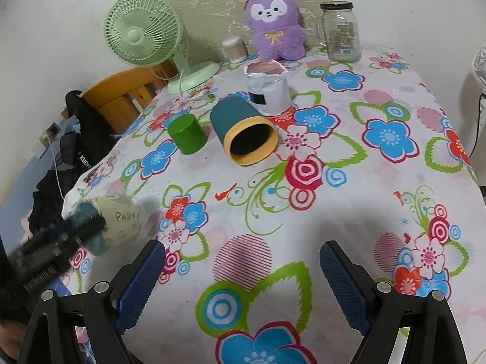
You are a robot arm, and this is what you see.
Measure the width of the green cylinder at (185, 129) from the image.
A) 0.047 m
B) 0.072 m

A

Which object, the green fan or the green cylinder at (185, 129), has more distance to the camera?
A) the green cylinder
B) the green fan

B

